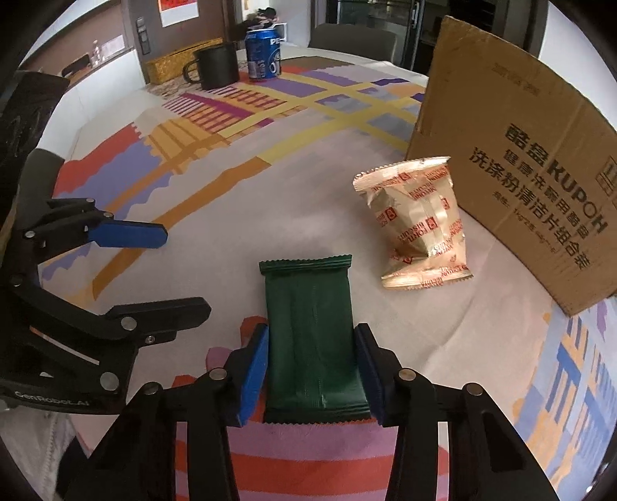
If I'm looking through this camera, how far away is the surface at (311,280)?
A. 12.5 centimetres B. 6.9 centimetres
A.

How far from the camera would you say the surface at (209,81) is?
A. 32.7 centimetres B. 55.8 centimetres
A.

The surface at (275,80) from the surface at (209,81), distance?
A. 28.6 centimetres B. 61.6 centimetres C. 13.3 centimetres
C.

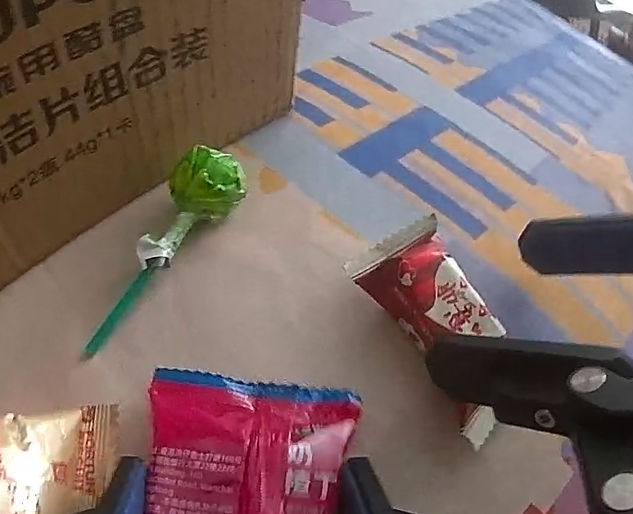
If I'm looking through this camera, how far away is the surface at (281,504)?
A. 4.9 centimetres B. 2.4 centimetres C. 10.2 centimetres
C.

How far from the camera would you say the surface at (356,191) is?
A. 18.7 centimetres B. 40.6 centimetres
A.

The surface at (385,451) from the surface at (356,191), distance?
A. 14.8 centimetres B. 9.7 centimetres C. 6.3 centimetres
B.

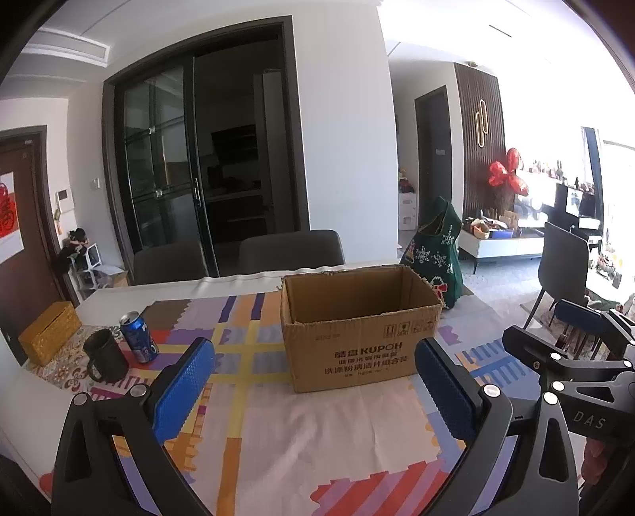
If I'm looking through this camera, how far away is the surface at (390,180)?
A. 470.7 centimetres B. 145.6 centimetres C. 261.8 centimetres
B.

How far from the camera would you say the surface at (304,472) is?
A. 23.8 centimetres B. 45.4 centimetres C. 86.7 centimetres
A.

The surface at (390,180) from the surface at (229,325), distance?
A. 134.4 centimetres B. 63.8 centimetres C. 30.3 centimetres D. 14.4 centimetres
A.

